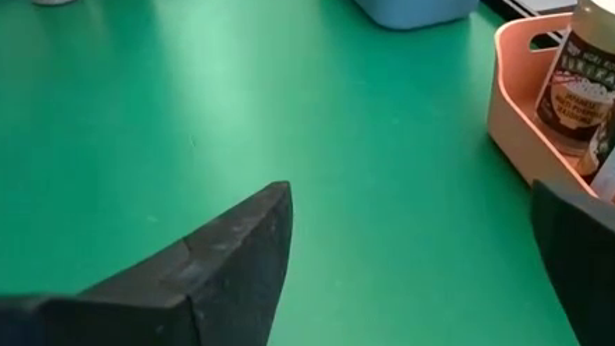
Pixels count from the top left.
In this picture, the blue bin at pixel (407, 2) is positioned, with respect to the orange bin at pixel (537, 159), to the left.
toward the orange bin at pixel (537, 159), the camera-relative depth direction for the blue bin at pixel (407, 2): closer
The orange bin at pixel (537, 159) is the target; the vertical direction the blue bin at pixel (407, 2) needs to travel in the image is down.
